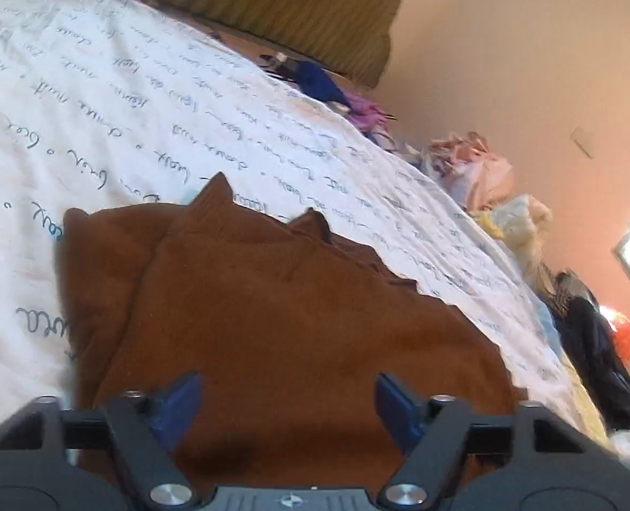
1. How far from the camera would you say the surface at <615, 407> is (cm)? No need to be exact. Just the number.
89
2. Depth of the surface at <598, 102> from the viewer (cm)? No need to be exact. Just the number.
174
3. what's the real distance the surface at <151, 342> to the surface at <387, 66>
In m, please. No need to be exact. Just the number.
2.45
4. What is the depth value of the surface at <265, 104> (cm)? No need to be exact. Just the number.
56
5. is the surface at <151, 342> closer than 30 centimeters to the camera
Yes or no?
Yes.
